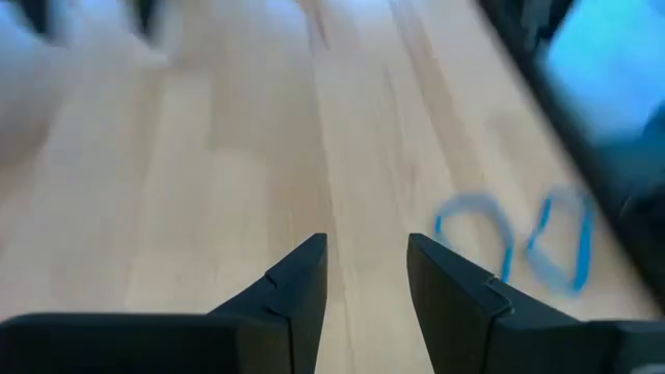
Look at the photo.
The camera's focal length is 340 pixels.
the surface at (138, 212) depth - 25 cm
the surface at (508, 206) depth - 25 cm
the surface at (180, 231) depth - 24 cm
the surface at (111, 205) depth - 25 cm
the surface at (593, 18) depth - 36 cm
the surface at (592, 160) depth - 26 cm
